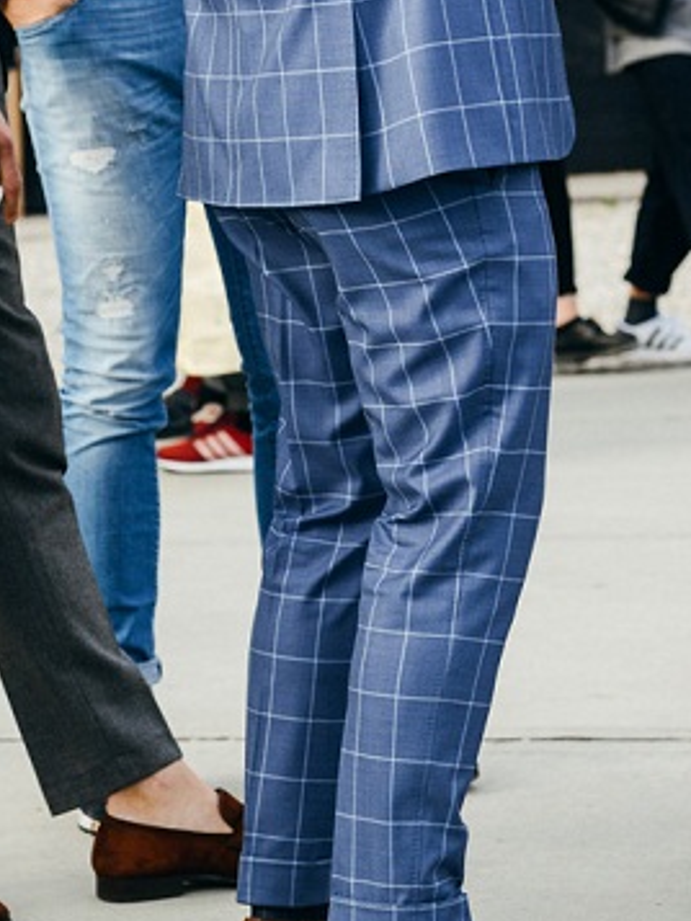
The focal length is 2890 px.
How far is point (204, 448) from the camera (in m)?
7.195
